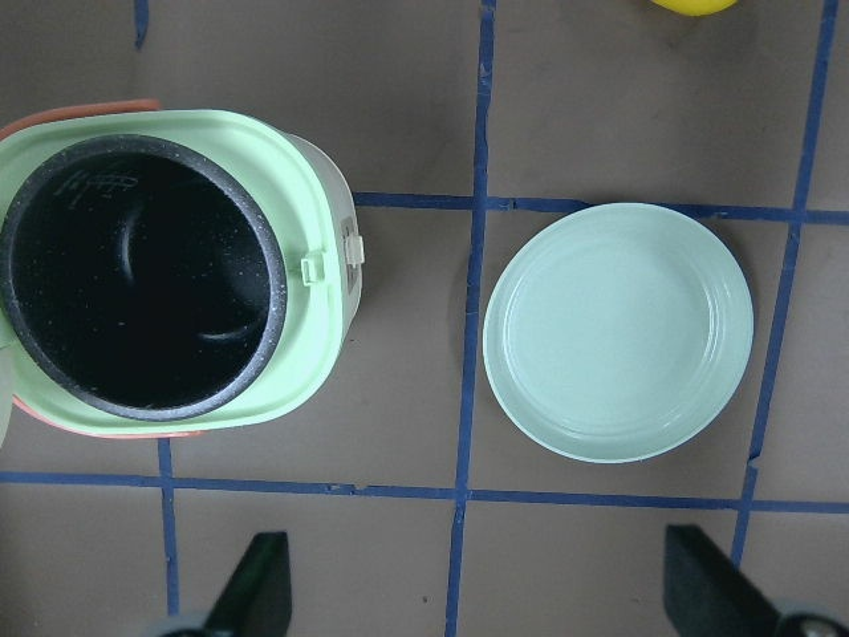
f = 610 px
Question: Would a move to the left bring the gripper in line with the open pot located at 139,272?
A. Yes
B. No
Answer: A. Yes

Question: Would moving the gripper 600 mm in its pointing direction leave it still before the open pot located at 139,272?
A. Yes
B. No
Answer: B. No

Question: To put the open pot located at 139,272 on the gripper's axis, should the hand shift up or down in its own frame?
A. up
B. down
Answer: A. up

